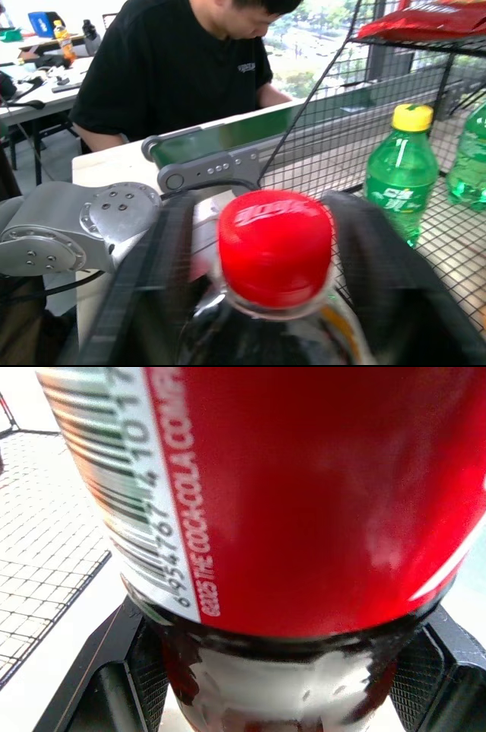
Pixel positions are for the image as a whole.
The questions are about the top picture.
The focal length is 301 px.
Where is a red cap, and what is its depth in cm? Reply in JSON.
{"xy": [275, 244], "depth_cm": 7.0}
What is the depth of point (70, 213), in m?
0.21
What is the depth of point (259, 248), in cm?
7.0
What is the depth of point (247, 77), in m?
0.85
